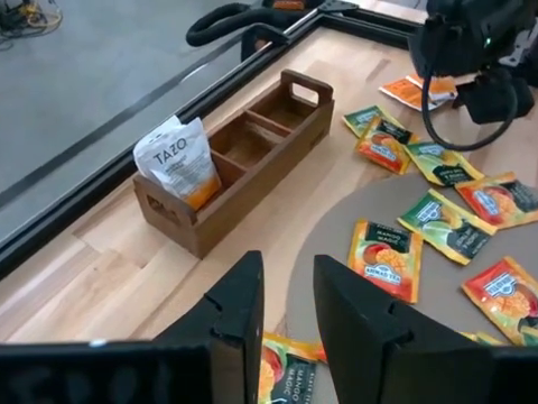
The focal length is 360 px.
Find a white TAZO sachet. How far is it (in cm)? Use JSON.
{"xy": [173, 157], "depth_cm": 33.2}
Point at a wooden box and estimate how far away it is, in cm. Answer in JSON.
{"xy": [262, 141], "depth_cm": 41.5}
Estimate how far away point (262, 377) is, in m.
0.266
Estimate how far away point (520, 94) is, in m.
0.396
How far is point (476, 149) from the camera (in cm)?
44.8
